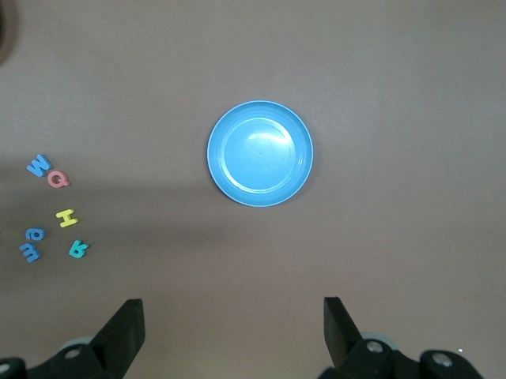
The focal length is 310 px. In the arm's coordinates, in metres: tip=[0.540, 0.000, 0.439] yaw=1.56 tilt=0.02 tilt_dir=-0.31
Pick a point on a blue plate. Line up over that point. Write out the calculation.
Blue plate: at (261, 145)
Spot straight below the gripper: (248, 191)
Gap right in the picture ≈ 0.026 m
Gap up in the picture ≈ 0.088 m
Picture right, in the arm's axes = (cos(yaw), sin(yaw)) = (cos(1.56), sin(1.56)) = (0.011, 1.000)
Picture up, in the arm's axes = (-sin(yaw), cos(yaw)) = (-1.000, 0.011)
Move = gap right · picture right + gap up · picture up = 0.026 · (0.011, 1.000) + 0.088 · (-1.000, 0.011) = (-0.088, 0.027) m
Target = tip + move = (0.540, 0.000) + (-0.088, 0.027) = (0.452, 0.027) m
Distance to move = √((-0.088)² + 0.027²) = 0.092 m
Already lined up (within 0.02 m)? 0.092 ≥ 0.02, so no
